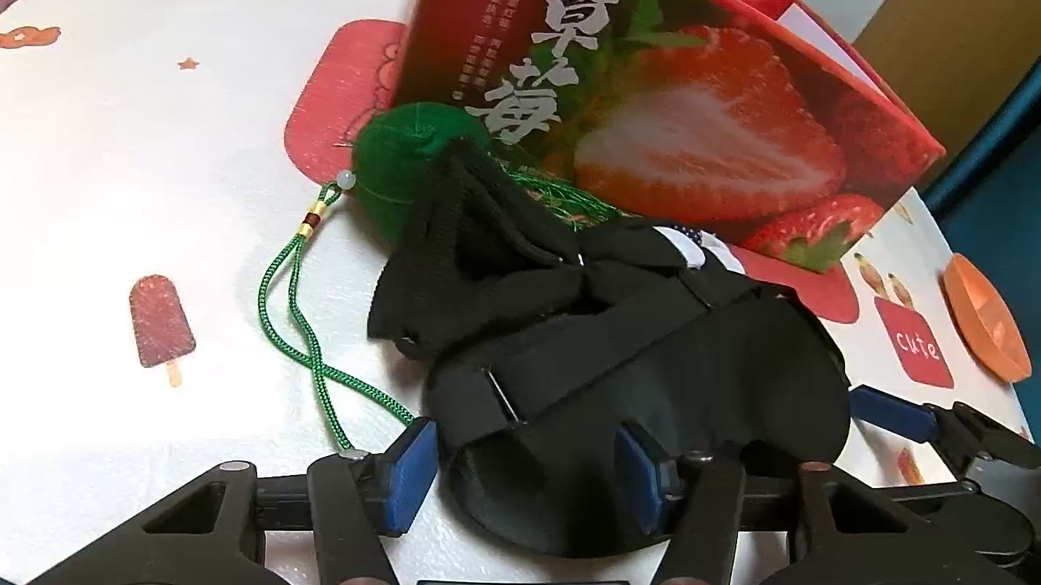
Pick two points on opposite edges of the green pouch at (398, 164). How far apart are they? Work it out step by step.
Real size ≈ 5.1 cm
Opposite edges: (358, 203), (459, 108)
Size in the image = sqrt((459 - 358)^2 + (203 - 108)^2) = 139 px
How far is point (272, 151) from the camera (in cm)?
21.8
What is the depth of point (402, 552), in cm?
14.6
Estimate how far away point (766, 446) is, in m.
0.199
